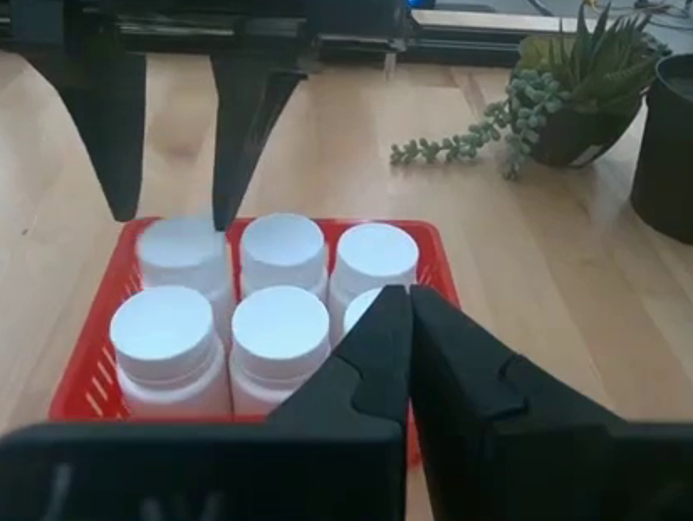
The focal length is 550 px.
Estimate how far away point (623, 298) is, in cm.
32.9
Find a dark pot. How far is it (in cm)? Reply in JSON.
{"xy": [581, 135], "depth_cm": 40.7}
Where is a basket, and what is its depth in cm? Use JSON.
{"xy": [88, 400], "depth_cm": 19.9}
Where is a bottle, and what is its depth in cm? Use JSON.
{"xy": [163, 335], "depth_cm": 19.6}
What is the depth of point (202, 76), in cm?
53.7
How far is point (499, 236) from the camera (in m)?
0.37
